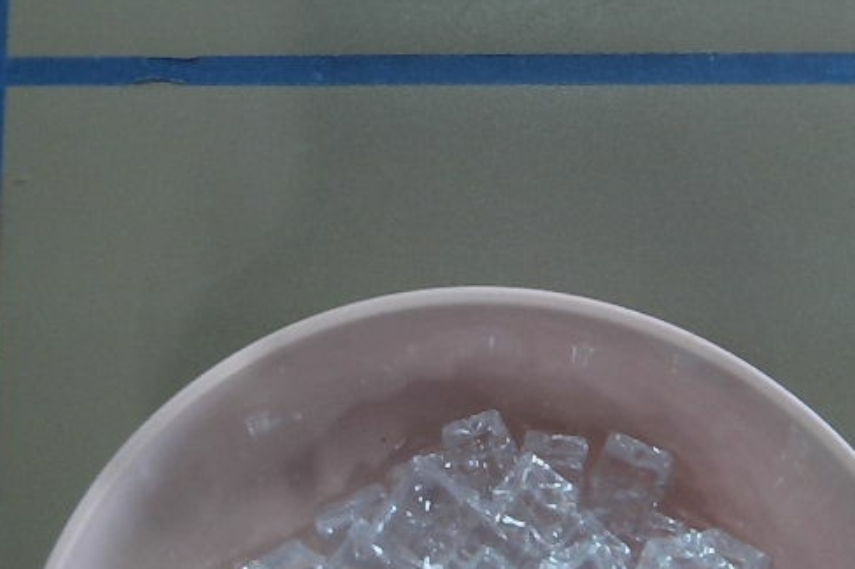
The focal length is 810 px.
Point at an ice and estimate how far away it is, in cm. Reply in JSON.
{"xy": [480, 449], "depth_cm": 23.6}
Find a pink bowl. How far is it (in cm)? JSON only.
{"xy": [296, 419], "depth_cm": 21.6}
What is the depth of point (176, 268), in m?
0.273
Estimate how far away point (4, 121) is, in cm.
27.8
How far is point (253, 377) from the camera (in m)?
0.177
